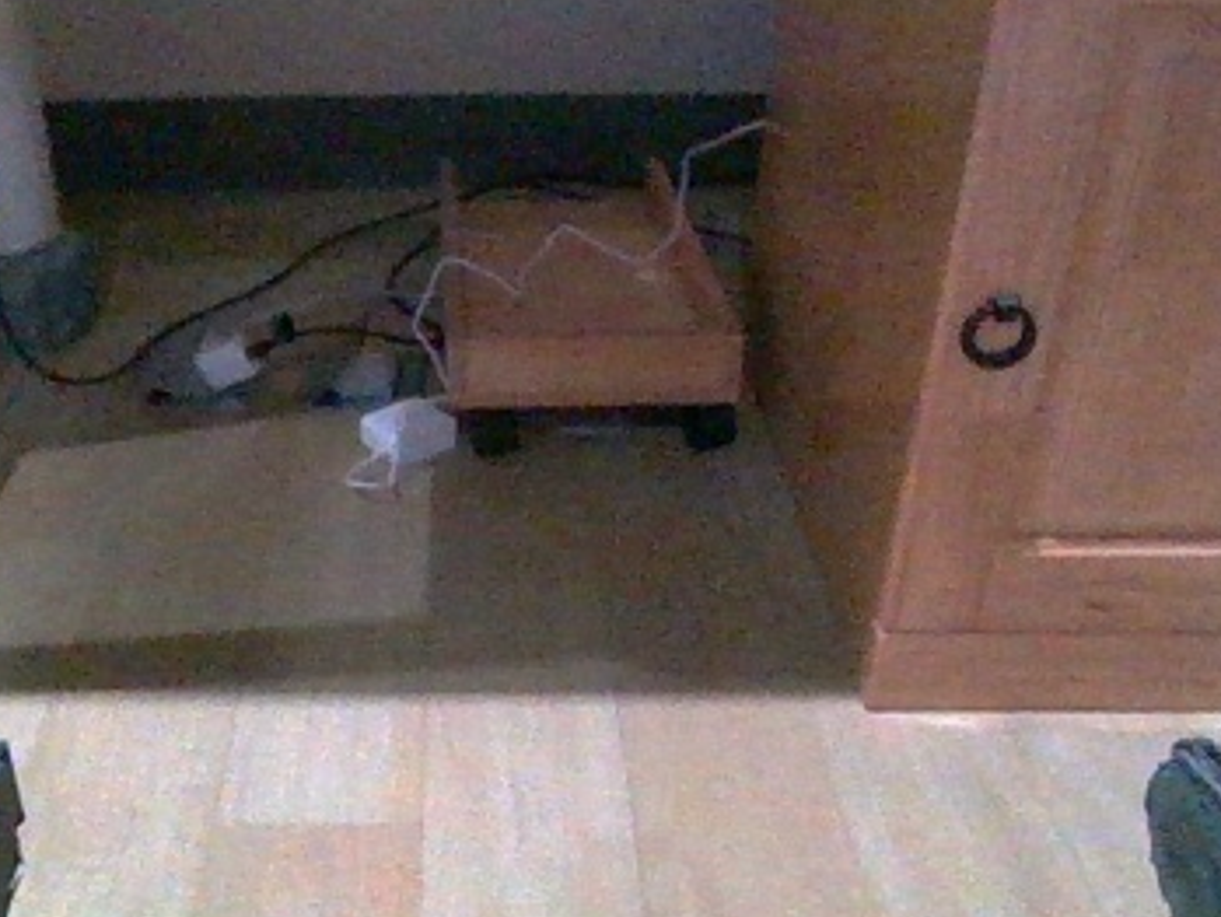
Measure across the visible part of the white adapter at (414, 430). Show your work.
True size ≈ 8.0 cm
Opposite edges: (367, 446), (453, 418)
Apparent size = √((453 - 367)² + (446 - 418)²) = 90 px
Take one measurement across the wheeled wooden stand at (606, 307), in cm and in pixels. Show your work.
True size ≈ 25.8 cm
Opposite edges: (445, 310), (728, 305)
Apparent size = √((728 - 445)² + (310 - 305)²) = 283 px
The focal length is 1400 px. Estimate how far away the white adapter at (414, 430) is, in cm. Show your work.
Depth = focal length × true size / apparent size = 1400 × 8.0 / 90 = 124.4 cm
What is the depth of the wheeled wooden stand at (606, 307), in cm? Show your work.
Depth = focal length × true size / apparent size = 1400 × 25.8 / 283 = 127.6 cm
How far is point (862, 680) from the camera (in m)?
0.933
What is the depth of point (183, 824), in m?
0.848
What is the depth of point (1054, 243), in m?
0.768
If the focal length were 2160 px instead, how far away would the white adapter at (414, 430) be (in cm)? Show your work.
Depth = focal length × true size / apparent size = 2160 × 8.0 / 90 = 192.0 cm
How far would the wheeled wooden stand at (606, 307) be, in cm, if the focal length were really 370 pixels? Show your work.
Depth = focal length × true size / apparent size = 370 × 25.8 / 283 = 33.7 cm
